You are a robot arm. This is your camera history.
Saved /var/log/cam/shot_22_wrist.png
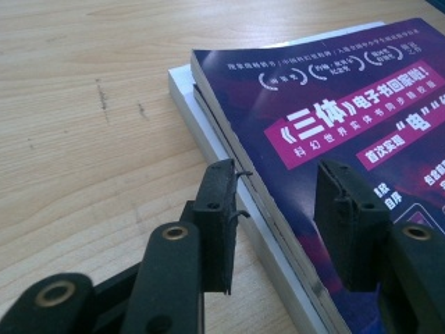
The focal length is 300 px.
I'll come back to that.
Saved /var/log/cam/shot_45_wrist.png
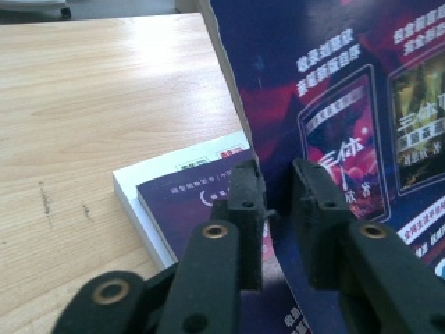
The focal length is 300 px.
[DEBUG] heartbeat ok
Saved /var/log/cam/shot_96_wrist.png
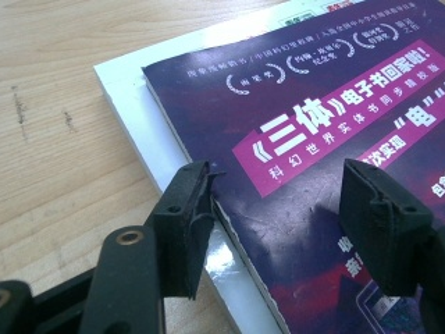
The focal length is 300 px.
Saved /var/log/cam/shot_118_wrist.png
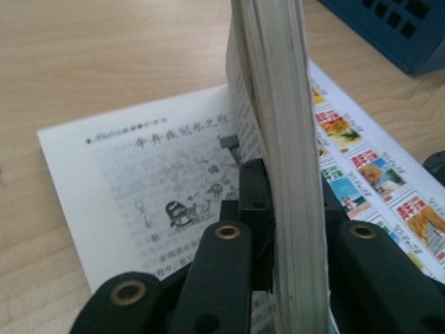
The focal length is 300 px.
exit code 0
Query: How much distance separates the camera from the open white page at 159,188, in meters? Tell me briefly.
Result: 0.150 m.
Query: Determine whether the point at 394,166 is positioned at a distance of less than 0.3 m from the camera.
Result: Yes
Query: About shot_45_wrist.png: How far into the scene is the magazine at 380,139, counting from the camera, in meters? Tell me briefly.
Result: Approximately 0.122 m.
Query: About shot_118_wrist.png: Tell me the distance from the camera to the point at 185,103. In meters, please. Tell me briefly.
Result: Somewhere near 0.184 m.
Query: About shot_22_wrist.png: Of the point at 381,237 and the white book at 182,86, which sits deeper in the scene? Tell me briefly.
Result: The white book at 182,86 is deeper.
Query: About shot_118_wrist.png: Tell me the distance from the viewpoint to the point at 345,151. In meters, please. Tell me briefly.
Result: Around 0.174 m.
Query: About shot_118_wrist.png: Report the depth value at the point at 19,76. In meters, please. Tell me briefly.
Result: I'd say 0.195 m.
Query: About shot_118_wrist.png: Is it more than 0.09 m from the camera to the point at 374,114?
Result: Yes
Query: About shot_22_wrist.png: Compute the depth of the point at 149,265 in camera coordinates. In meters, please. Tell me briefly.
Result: Somewhere near 0.059 m.
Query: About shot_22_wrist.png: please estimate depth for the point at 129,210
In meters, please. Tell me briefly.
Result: It's about 0.158 m away.
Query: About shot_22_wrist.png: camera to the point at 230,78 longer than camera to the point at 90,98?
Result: No
